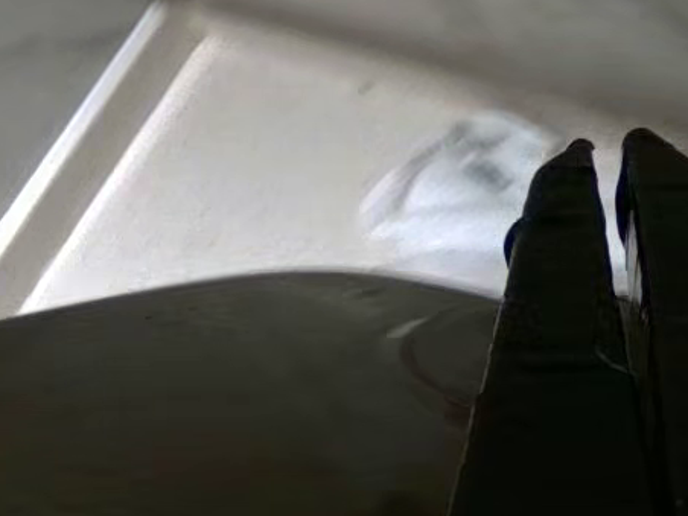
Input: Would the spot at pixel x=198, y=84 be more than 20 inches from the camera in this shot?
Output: yes
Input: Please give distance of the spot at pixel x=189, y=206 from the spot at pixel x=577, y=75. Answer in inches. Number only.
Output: 11
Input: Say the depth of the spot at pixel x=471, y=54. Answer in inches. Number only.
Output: 24
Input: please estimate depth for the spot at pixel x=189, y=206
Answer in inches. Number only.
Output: 28
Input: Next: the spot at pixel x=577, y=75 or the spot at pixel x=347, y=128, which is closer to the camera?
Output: spot at pixel x=577, y=75
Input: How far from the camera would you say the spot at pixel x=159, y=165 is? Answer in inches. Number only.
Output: 29
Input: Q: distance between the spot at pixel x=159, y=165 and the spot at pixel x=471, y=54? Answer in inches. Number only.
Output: 10
